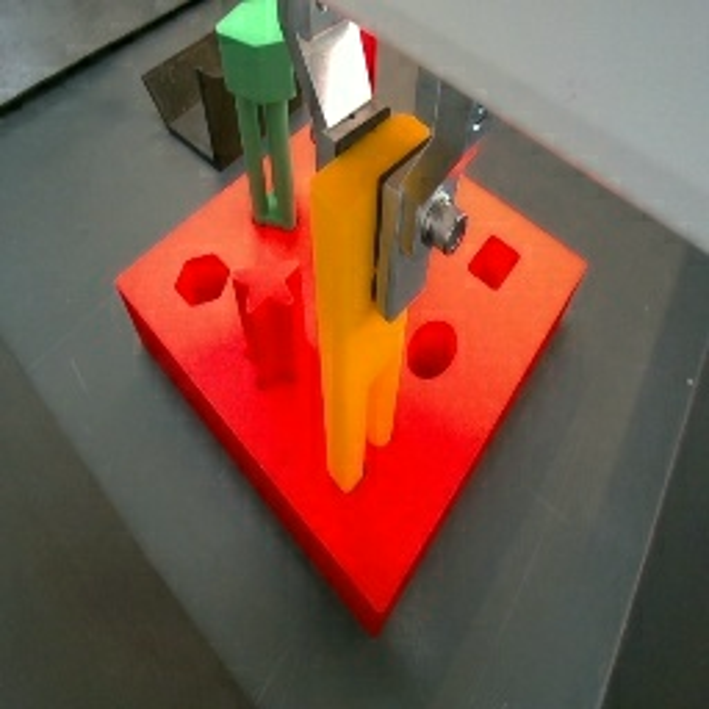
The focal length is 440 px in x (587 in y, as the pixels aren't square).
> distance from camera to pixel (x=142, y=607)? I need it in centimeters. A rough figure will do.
23 cm
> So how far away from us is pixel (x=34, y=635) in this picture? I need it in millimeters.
186 mm
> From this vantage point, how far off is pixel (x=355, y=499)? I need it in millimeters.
223 mm
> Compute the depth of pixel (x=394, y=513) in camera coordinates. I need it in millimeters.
220 mm
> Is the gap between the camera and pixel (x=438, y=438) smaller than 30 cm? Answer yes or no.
yes
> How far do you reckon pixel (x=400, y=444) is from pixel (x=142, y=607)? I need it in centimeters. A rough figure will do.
15 cm
